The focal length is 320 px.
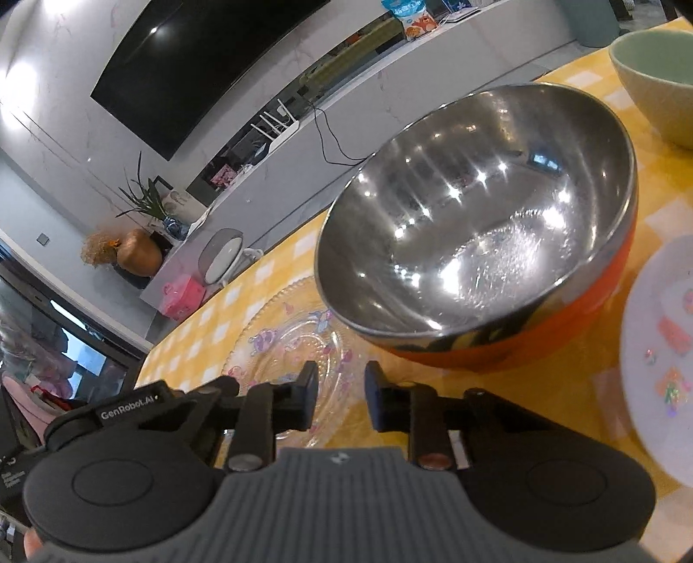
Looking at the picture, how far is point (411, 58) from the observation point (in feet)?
3.413

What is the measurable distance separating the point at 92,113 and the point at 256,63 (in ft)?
3.531

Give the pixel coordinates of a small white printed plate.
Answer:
(658, 347)

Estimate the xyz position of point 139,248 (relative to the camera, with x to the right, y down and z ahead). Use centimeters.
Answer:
(-135.2, -29.1, 186.5)

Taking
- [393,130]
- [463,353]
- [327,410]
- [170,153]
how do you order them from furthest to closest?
[170,153], [393,130], [327,410], [463,353]

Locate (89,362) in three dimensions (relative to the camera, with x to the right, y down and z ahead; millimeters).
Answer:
(-2203, 622, 2165)

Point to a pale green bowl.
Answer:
[654,78]

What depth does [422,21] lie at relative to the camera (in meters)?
1.030

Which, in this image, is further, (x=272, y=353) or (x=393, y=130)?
(x=393, y=130)

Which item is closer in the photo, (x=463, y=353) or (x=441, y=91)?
(x=463, y=353)

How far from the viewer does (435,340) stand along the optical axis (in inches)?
2.79

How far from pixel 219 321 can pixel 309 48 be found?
56.89 inches

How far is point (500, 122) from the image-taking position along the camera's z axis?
0.366 ft

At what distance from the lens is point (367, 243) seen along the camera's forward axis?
0.136 metres

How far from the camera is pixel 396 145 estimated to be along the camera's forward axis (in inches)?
5.23

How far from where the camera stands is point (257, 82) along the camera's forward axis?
1.312 m

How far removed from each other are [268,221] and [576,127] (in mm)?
1647

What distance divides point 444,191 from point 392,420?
9.8 cm

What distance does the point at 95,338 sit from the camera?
76.21 inches
